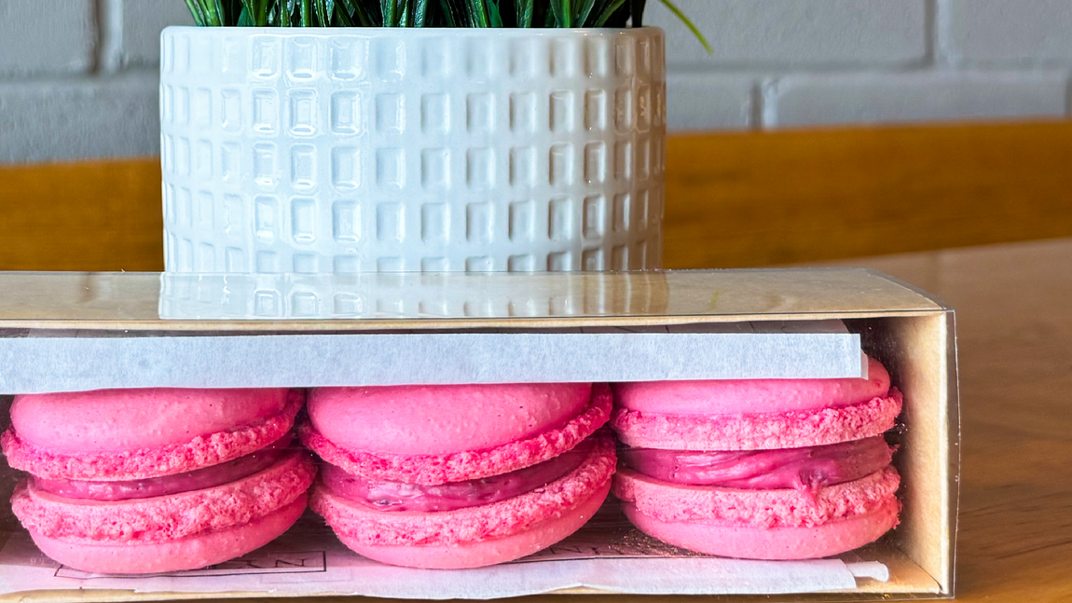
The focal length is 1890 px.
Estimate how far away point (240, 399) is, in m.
0.31
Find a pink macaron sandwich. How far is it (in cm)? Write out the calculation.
Pixel: (460, 468)
Edges: (319, 472), (612, 462)
Apparent size = √((612 - 319)² + (472 - 462)²) = 293 px
True size ≈ 4.8 cm
Depth = focal length × true size / apparent size = 1890 × 4.8 / 293 = 31.0 cm
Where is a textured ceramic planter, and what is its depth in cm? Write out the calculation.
Pixel: (411, 148)
Edges: (160, 144), (661, 148)
Apparent size = √((661 - 160)² + (148 - 144)²) = 501 px
True size ≈ 9.5 cm
Depth = focal length × true size / apparent size = 1890 × 9.5 / 501 = 35.8 cm
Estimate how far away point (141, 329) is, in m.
0.29
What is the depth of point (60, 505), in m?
0.31
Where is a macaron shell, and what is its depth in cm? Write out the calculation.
Pixel: (463, 458)
Edges: (321, 458), (606, 420)
Apparent size = √((606 - 321)² + (458 - 420)²) = 288 px
True size ≈ 4.7 cm
Depth = focal length × true size / apparent size = 1890 × 4.7 / 288 = 30.8 cm
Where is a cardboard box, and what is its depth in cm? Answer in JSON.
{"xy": [400, 349], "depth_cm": 30.0}
